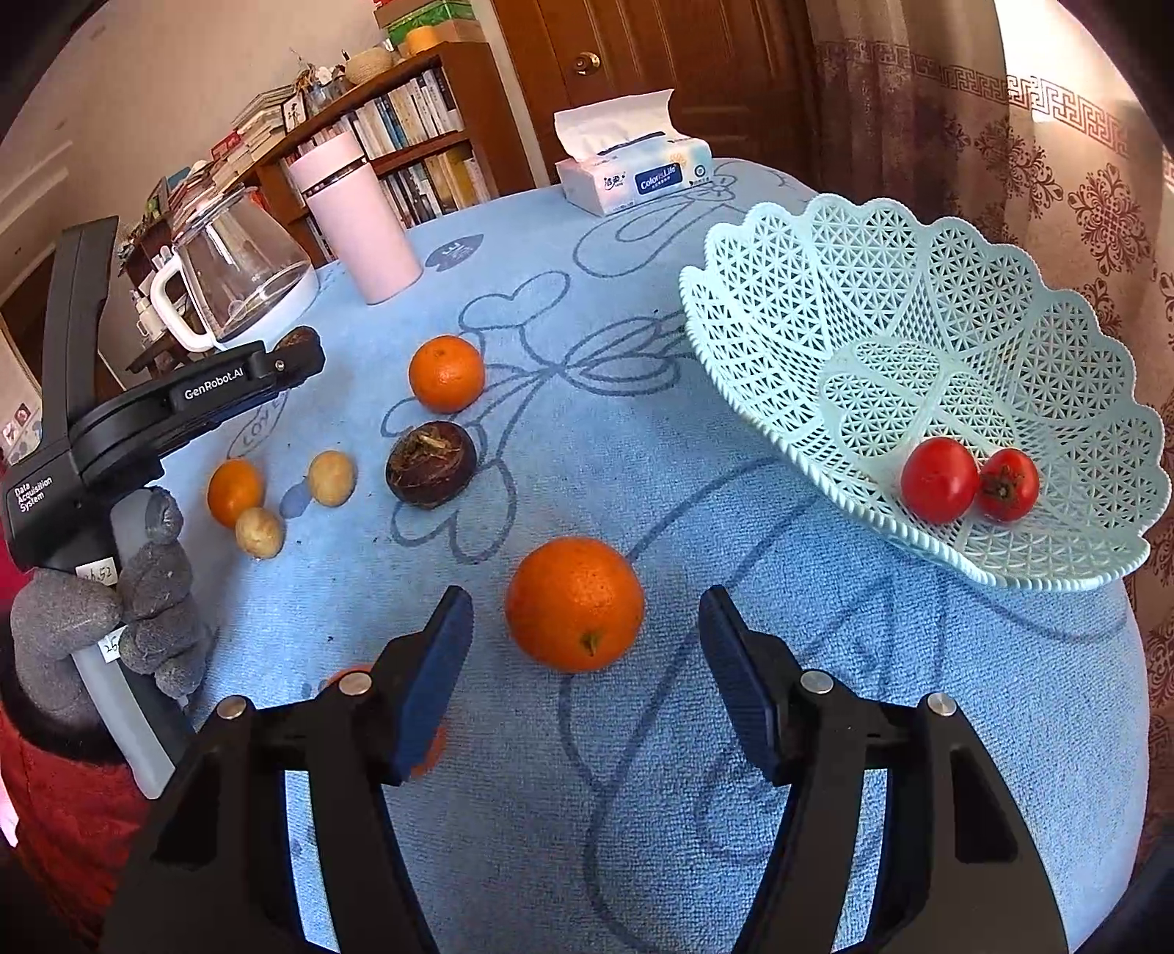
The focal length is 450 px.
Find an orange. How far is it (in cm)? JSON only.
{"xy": [572, 597], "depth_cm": 11.0}
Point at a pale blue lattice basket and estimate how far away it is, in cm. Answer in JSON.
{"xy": [858, 332], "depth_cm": 18.5}
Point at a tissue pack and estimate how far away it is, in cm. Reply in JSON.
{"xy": [629, 157], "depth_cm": 31.7}
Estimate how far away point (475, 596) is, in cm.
15.5
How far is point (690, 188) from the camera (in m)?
0.349
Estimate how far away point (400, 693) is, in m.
0.072
